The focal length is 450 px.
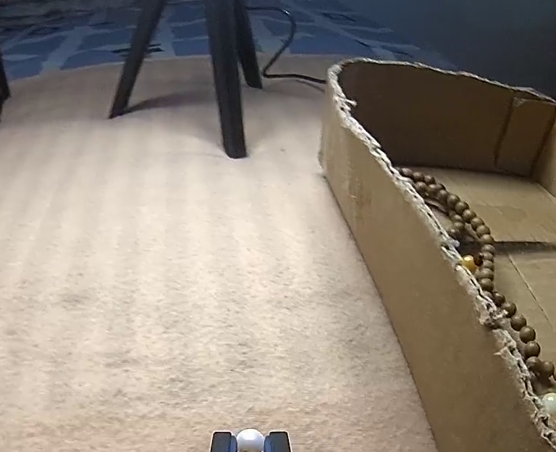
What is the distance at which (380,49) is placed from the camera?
594 millimetres

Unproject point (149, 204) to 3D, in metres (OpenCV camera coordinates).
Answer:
(-0.065, -0.012, 0.221)

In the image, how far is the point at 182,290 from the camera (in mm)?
172

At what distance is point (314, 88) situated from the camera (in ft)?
1.25

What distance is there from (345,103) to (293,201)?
0.07 metres

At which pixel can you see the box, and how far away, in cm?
(404, 226), 12.8 cm

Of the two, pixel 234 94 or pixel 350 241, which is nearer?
pixel 350 241

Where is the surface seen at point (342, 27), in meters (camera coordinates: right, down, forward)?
(0.115, -0.360, 0.739)

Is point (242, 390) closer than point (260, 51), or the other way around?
point (242, 390)

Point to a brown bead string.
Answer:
(483,262)

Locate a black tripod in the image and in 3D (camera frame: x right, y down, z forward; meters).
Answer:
(216, 30), at (-0.036, -0.126, 0.264)

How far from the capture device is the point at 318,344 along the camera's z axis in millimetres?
154

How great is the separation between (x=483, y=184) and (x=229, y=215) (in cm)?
15.3

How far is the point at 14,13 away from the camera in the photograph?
2.669 feet

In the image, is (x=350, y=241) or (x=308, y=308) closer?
(x=308, y=308)

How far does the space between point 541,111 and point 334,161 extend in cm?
15.7

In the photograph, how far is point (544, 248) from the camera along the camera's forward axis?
20.9cm

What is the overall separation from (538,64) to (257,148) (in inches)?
74.79

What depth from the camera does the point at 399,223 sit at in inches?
5.21

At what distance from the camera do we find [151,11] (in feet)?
0.93
